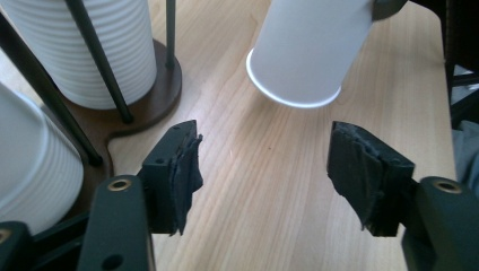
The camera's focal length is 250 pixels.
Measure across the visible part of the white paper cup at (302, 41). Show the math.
Real size ≈ 6.5 cm
Edge pixels: (263, 24), (351, 63)
Size in the image = √((351 − 263)² + (63 − 24)²) = 96 px
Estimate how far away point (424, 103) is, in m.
0.28
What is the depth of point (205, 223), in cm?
16.9
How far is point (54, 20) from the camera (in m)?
0.12
